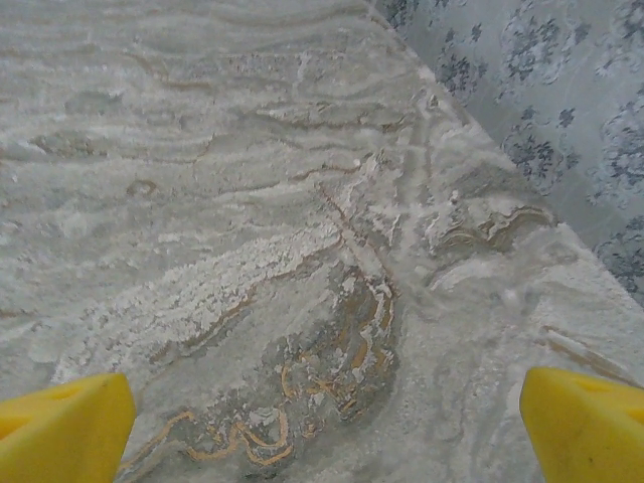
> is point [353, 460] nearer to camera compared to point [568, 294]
Yes.
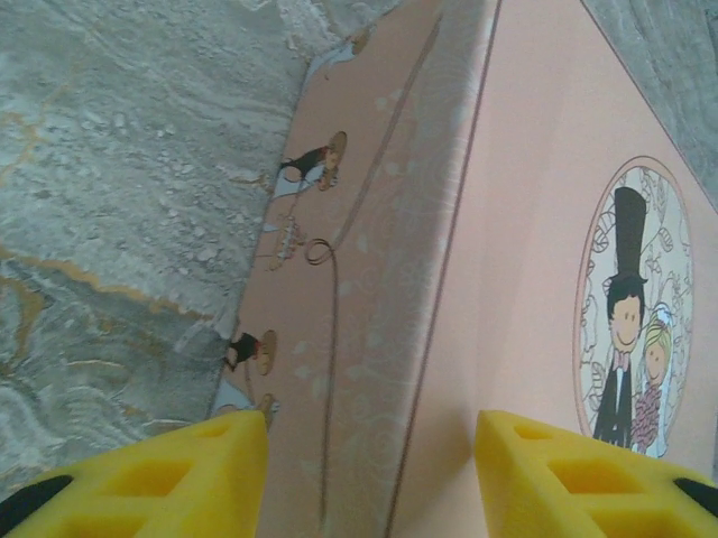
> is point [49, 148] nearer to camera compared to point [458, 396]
No.
